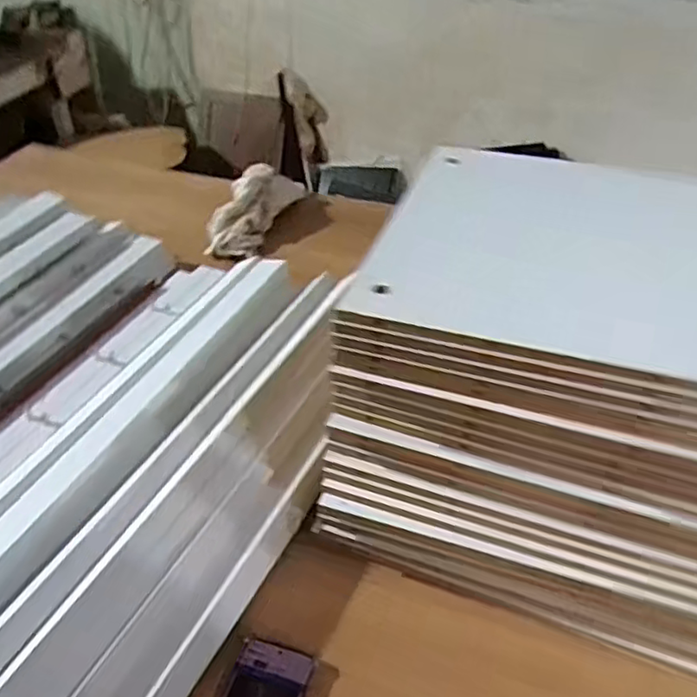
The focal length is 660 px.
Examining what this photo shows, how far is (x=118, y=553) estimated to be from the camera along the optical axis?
645 millimetres

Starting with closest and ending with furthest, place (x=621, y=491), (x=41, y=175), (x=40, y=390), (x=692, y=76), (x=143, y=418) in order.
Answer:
1. (x=621, y=491)
2. (x=143, y=418)
3. (x=40, y=390)
4. (x=41, y=175)
5. (x=692, y=76)

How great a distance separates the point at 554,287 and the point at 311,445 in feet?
1.48

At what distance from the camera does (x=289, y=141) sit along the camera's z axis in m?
2.79

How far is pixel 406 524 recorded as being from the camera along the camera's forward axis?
2.261 ft

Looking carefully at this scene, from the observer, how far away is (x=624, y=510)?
634 mm

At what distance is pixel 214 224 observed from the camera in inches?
49.86

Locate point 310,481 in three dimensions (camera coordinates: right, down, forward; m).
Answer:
(-0.045, 0.155, 0.773)

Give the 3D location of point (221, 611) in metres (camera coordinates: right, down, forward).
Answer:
(-0.124, 0.258, 0.649)

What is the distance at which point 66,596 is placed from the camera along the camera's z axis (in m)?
0.61

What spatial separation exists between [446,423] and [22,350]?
672 mm

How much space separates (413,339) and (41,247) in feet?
2.56

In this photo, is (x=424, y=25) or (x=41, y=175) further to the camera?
(x=424, y=25)

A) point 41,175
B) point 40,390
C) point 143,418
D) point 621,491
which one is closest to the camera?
point 621,491

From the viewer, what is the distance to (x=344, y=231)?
134.1 cm

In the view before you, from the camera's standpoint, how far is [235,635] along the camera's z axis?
26.54 inches

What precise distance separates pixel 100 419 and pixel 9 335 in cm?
29.1

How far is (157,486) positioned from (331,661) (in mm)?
256

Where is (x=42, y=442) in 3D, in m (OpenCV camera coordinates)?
(-0.374, 0.115, 0.812)

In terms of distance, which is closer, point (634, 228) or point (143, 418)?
point (143, 418)

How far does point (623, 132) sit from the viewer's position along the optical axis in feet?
8.29

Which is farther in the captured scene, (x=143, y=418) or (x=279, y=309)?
(x=279, y=309)

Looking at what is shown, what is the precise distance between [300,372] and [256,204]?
1.791 ft
